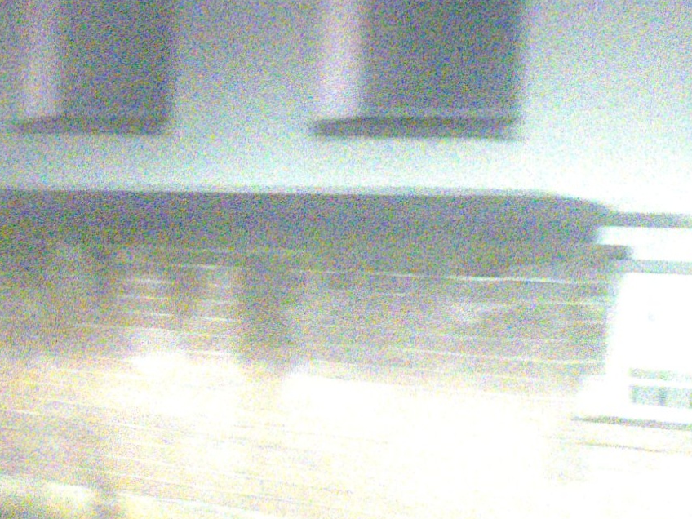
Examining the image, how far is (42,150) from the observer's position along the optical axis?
13709 millimetres

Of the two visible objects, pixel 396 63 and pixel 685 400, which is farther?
pixel 396 63

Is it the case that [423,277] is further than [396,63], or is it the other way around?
[396,63]

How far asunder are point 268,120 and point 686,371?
2.77 m

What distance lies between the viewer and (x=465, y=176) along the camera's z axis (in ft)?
37.0

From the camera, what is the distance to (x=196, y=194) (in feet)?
41.7

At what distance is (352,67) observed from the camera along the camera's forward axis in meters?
11.9

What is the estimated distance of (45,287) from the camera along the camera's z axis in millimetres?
11438

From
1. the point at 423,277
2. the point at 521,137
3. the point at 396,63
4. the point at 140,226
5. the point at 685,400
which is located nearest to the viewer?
the point at 423,277

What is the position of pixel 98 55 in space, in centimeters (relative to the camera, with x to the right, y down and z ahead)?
(-122, -99, 1374)

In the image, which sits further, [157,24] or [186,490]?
[157,24]

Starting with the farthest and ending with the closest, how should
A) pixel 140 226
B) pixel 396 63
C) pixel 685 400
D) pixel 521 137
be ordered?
pixel 140 226, pixel 396 63, pixel 521 137, pixel 685 400

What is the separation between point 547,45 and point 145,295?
186 centimetres

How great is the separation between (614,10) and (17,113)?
4.21 metres

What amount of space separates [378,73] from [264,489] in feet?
7.73

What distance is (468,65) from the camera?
1152cm

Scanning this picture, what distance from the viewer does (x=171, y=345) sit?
10.7m

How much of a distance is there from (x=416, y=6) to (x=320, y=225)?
1.03m

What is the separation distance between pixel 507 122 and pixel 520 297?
2.11 metres

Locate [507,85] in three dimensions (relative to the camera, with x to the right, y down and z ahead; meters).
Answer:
(0.66, -0.71, 11.47)

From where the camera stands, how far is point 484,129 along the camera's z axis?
11.4 m

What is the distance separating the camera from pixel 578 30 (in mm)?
10761

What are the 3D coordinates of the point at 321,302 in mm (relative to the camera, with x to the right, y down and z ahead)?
(-85, 153, 9990)
